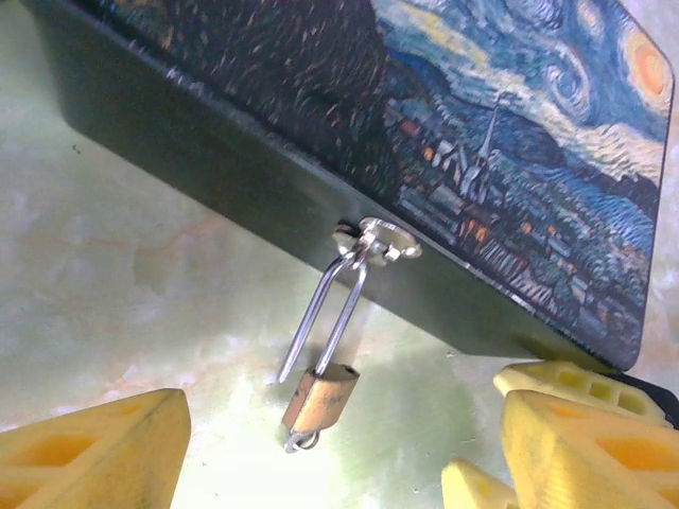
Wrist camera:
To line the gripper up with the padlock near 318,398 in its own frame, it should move 10 mm left and 61 mm down.
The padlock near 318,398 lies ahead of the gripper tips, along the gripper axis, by 50 mm.
